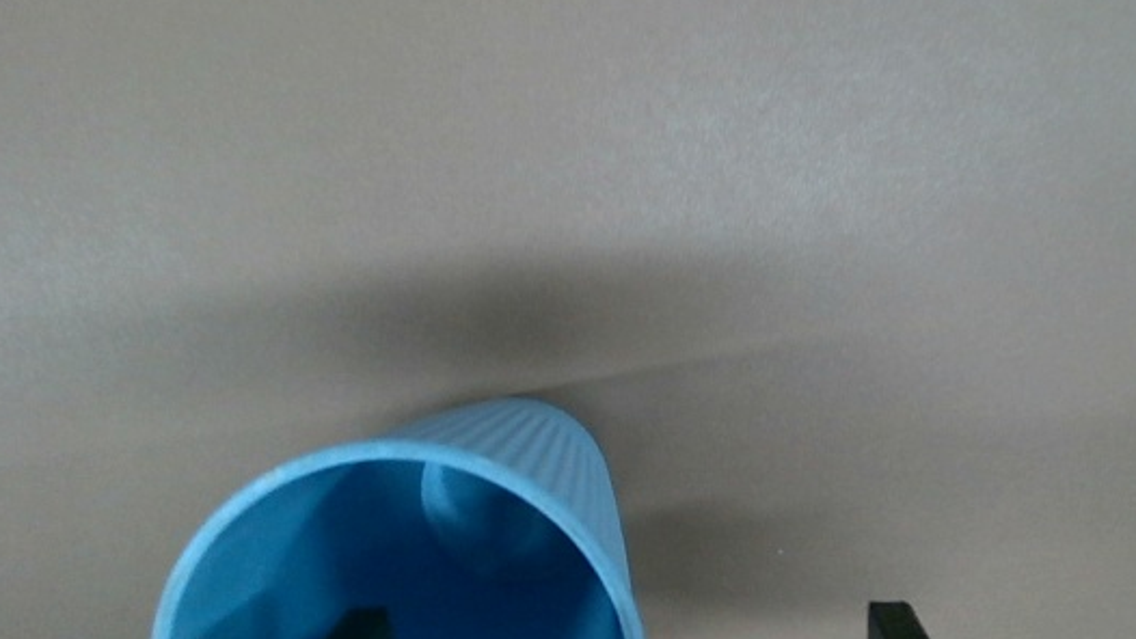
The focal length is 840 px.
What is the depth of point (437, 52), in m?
0.233
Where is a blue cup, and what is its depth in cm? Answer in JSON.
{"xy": [467, 521], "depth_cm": 24.6}
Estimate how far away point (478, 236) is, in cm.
23.9
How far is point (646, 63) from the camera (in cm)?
23.4
